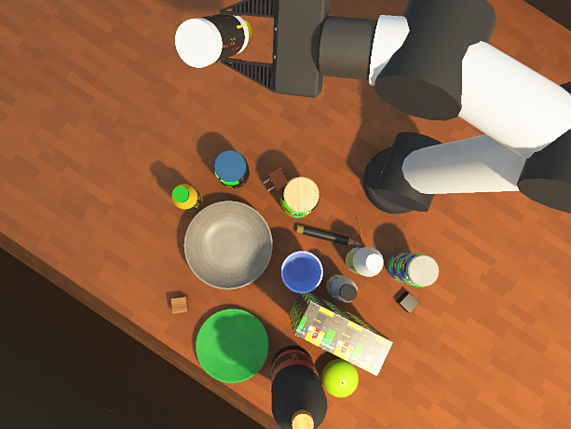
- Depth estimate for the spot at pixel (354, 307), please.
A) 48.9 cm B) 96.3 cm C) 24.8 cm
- B) 96.3 cm
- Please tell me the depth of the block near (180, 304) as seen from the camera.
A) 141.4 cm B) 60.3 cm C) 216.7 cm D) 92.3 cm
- D) 92.3 cm
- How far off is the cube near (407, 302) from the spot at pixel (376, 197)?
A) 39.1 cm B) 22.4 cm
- B) 22.4 cm
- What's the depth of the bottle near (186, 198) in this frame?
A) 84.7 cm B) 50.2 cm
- A) 84.7 cm
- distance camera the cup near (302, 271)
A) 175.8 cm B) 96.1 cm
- B) 96.1 cm
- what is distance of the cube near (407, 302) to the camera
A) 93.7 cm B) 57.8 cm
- A) 93.7 cm
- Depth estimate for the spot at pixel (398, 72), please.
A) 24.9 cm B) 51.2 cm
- B) 51.2 cm
